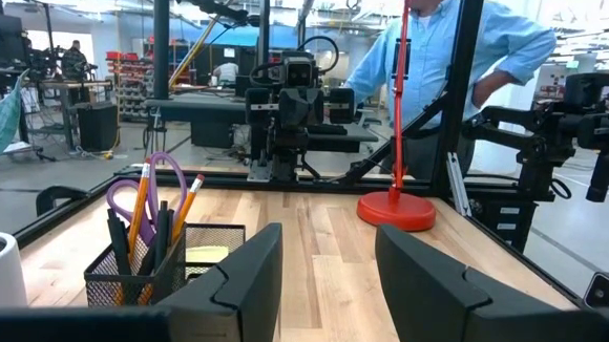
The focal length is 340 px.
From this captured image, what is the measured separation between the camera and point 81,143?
144.11 inches

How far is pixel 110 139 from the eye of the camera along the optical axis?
3748 millimetres

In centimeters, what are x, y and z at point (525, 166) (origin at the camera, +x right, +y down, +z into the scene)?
(50.4, -1.1, 77.7)

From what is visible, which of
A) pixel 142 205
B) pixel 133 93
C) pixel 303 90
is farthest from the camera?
pixel 133 93

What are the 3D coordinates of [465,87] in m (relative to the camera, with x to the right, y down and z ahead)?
(0.331, -0.171, 0.703)

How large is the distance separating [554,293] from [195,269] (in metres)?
0.43

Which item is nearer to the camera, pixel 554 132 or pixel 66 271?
pixel 66 271

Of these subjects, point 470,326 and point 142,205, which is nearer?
point 470,326

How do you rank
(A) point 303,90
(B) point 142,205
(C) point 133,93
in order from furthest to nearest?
1. (C) point 133,93
2. (A) point 303,90
3. (B) point 142,205

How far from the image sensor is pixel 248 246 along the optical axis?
0.281 ft

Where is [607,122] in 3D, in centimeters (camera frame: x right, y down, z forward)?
(56.0, -9.0, 63.2)

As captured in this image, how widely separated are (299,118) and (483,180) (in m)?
0.53

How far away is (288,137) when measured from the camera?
0.71 meters

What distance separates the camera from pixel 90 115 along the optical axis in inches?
140.12

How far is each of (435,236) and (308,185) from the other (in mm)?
270

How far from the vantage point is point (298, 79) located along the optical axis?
578mm

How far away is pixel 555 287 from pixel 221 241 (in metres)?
0.44

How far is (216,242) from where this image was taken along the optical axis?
47.6cm

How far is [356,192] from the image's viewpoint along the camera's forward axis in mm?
715

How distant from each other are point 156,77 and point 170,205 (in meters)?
0.67

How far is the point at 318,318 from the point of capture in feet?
1.13

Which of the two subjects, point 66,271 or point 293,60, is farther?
point 293,60

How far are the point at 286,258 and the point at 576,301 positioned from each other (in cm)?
35.0
